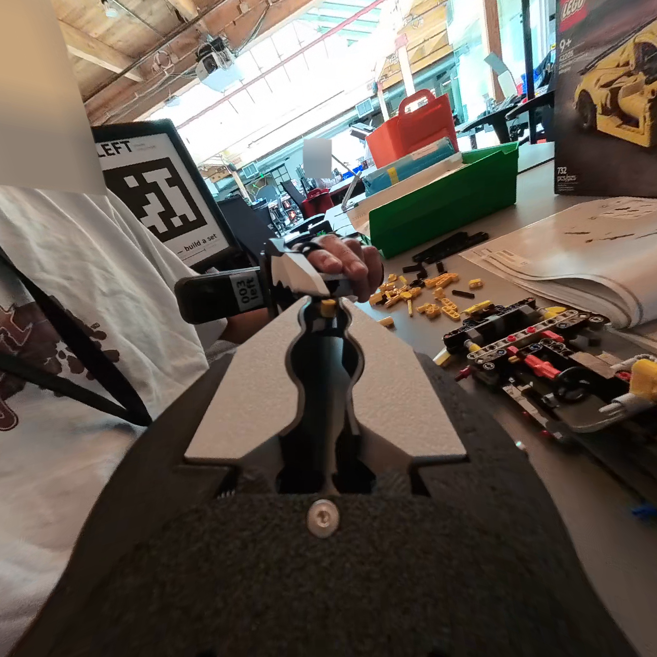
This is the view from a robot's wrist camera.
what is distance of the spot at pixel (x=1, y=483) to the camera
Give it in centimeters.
14.5 cm
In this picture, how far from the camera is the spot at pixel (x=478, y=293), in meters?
0.332 m
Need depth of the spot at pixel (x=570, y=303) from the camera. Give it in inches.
9.7 in
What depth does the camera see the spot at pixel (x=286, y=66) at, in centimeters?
486.9 cm
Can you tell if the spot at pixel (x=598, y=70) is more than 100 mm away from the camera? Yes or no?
yes
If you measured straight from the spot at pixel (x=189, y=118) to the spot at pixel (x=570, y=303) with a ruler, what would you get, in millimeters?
6567 mm
